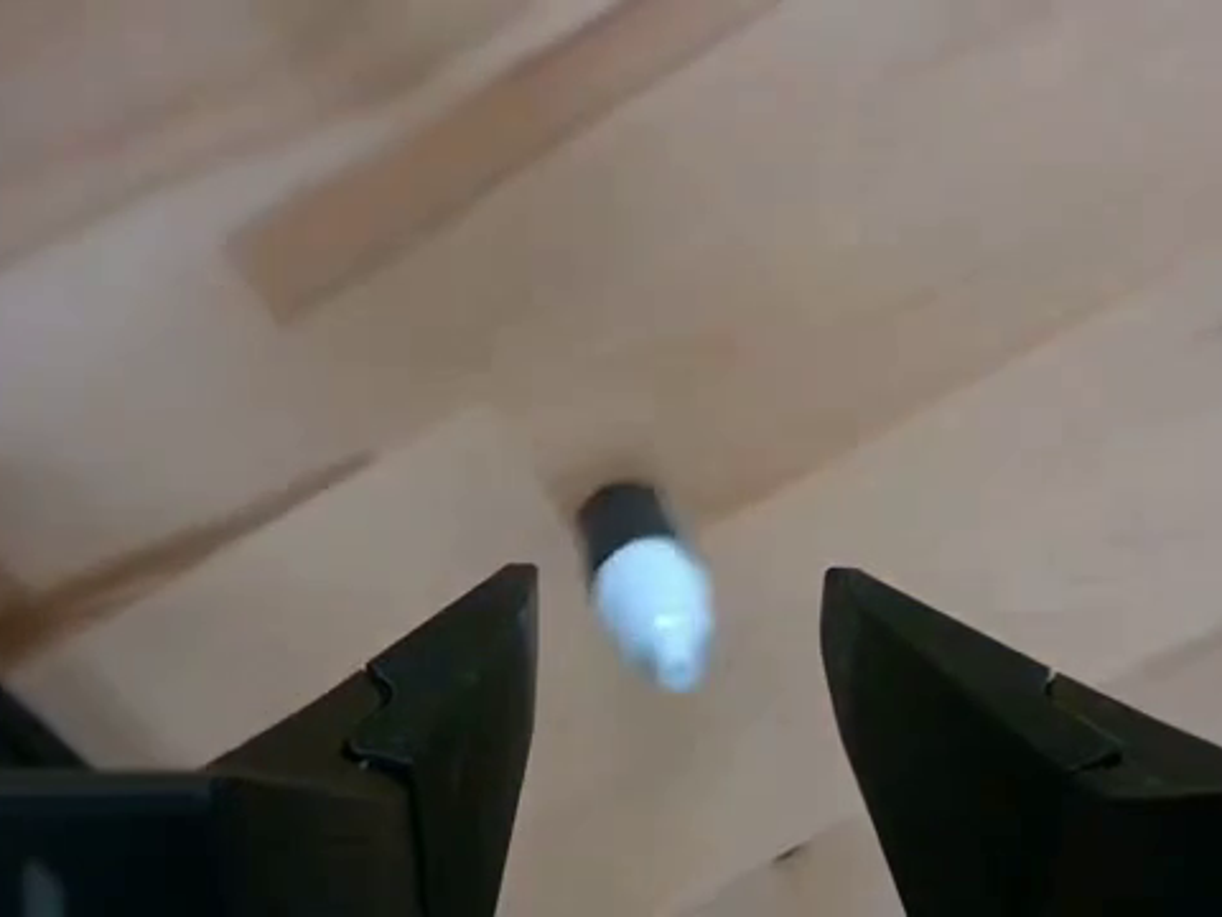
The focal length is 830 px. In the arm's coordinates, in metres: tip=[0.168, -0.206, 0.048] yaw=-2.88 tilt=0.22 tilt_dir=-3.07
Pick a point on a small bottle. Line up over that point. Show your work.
Small bottle: pixel (645, 584)
Spot straight below the gripper: (649, 526)
Offset right in the picture ≈ -0.002 m
Offset up in the picture ≈ -0.005 m
Picture right, in the arm's axes = (cos(yaw), sin(yaw)) = (cos(-2.88), sin(-2.88)) = (-0.966, -0.259)
Picture up, in the arm's axes = (-sin(yaw), cos(yaw)) = (0.259, -0.966)
Move = offset right × picture right + offset up × picture up = -0.002 × (-0.966, -0.259) + (-0.005) × (0.259, -0.966) = (0.001, 0.005) m
New position = tip + move = (0.168, -0.206) + (0.001, 0.005) = (0.169, -0.201) m
Distance to move = √(0.001² + 0.005²) = 0.005 m
Lined up to begin with (within 0.02 m)? 0.005 < 0.02, so yes
